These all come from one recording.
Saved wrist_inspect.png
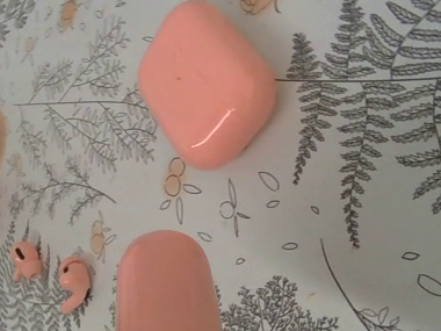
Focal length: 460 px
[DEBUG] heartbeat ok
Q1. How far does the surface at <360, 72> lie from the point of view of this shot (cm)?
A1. 14.2cm

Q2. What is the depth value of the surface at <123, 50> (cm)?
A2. 22.3cm

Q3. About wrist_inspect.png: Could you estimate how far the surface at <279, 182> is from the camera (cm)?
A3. 15.6cm

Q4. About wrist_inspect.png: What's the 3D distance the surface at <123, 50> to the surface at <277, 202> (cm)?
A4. 11.6cm

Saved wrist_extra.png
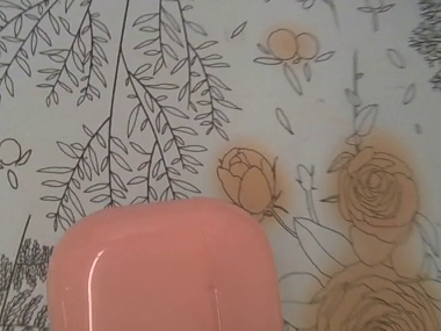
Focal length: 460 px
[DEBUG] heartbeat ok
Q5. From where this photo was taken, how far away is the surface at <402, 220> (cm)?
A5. 14.0cm

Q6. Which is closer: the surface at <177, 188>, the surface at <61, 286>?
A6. the surface at <61, 286>

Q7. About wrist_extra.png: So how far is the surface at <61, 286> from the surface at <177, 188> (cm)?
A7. 5.2cm

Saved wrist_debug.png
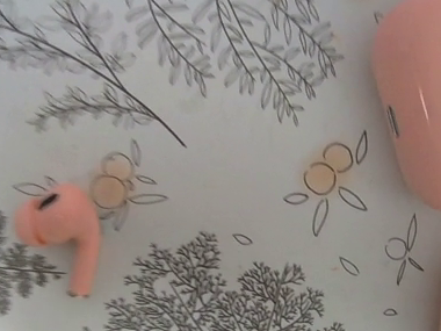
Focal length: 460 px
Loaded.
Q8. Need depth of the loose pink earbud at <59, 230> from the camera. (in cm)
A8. 11.6cm

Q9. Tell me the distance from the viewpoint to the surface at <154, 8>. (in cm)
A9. 13.1cm

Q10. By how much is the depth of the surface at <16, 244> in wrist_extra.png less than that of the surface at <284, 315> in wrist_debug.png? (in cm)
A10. 2.6cm

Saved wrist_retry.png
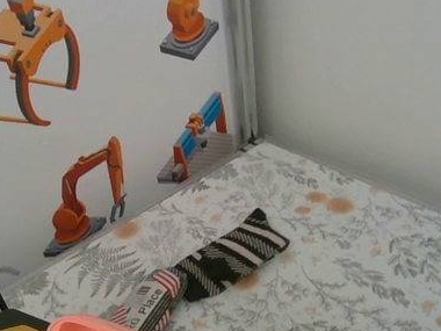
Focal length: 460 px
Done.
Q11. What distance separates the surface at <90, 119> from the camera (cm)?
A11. 72.0cm

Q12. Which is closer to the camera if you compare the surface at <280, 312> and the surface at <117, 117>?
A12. the surface at <280, 312>

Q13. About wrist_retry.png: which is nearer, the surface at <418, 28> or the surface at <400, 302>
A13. the surface at <400, 302>

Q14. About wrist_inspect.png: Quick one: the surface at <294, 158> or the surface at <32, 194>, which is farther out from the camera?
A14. the surface at <32, 194>

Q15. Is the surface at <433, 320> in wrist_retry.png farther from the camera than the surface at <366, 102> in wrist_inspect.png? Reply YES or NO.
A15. YES

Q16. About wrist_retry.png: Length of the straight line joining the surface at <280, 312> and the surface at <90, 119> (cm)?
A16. 41.4cm

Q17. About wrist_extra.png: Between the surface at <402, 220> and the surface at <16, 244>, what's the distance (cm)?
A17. 10.9cm

